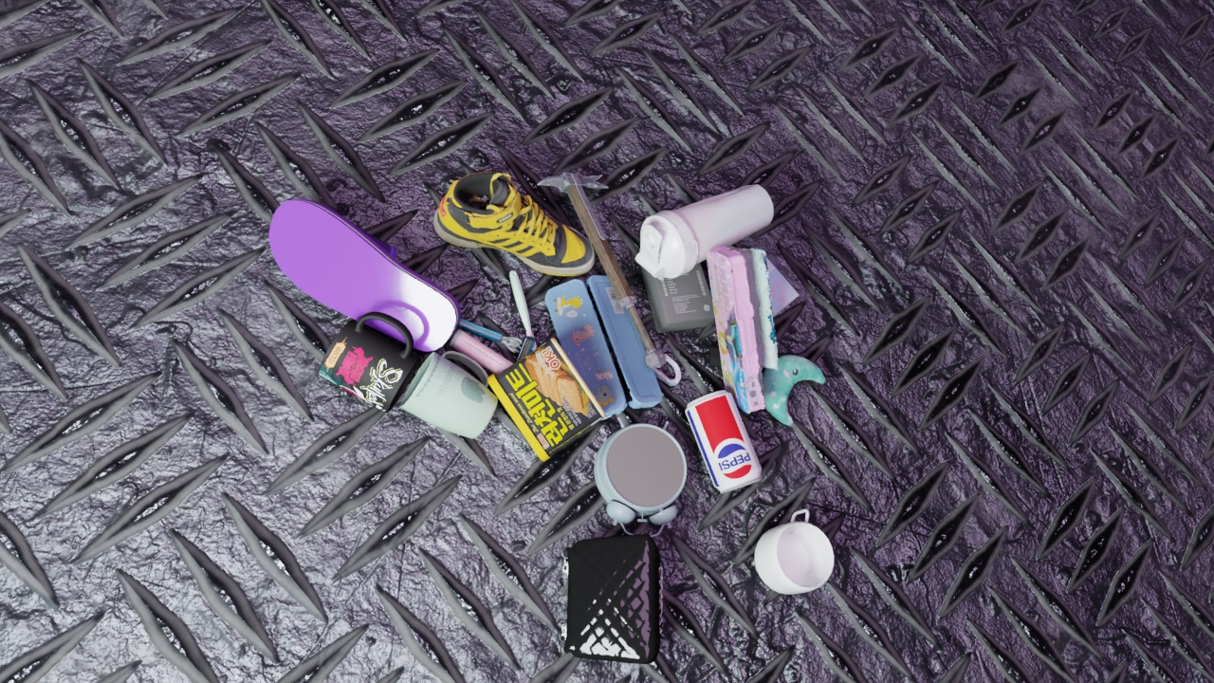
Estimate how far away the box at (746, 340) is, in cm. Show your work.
Opposite edges: (733, 247), (756, 412)
Physical size ≈ 23.4 cm
Size in the image = √((756 − 733)² + (412 − 247)²) = 167 px
Focal length ≈ 870 px
Depth = focal length × physical size ÷ size in the image = 870 × 23.4 ÷ 167 = 121.9 cm
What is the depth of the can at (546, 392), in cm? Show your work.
Opposite edges: (520, 357), (574, 439)
Physical size ≈ 12.8 cm
Size in the image = √((574 − 520)² + (439 − 357)²) = 98 px
Depth = focal length × physical size ÷ size in the image = 870 × 12.8 ÷ 98 = 113.6 cm
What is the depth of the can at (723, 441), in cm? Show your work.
Opposite edges: (704, 395), (742, 487)
Physical size ≈ 13.9 cm
Size in the image = √((742 − 704)² + (487 − 395)²) = 100 px
Depth = focal length × physical size ÷ size in the image = 870 × 13.9 ÷ 100 = 120.9 cm
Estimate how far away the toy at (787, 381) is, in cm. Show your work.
Opposite edges: (809, 360), (768, 412)
Physical size ≈ 9.9 cm
Size in the image = √((809 − 768)² + (412 − 360)²) = 66 px
Depth = focal length × physical size ÷ size in the image = 870 × 9.9 ÷ 66 = 130.5 cm
